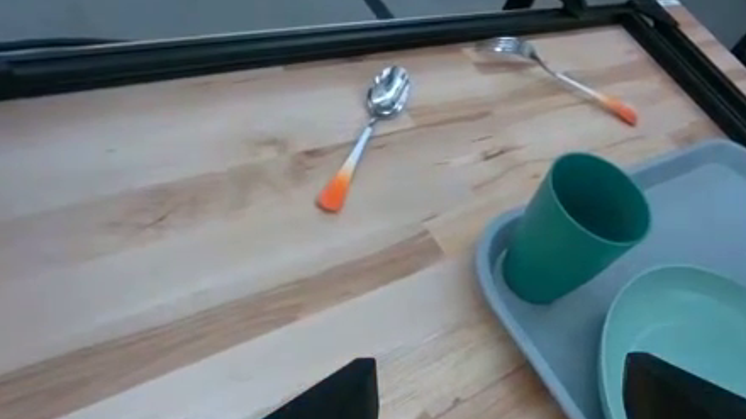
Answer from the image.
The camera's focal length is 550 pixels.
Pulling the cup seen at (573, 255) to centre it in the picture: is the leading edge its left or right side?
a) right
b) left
b)
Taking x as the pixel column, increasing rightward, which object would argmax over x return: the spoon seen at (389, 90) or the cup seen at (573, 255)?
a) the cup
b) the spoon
a)
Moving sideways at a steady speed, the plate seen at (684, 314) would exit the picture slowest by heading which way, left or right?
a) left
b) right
a)
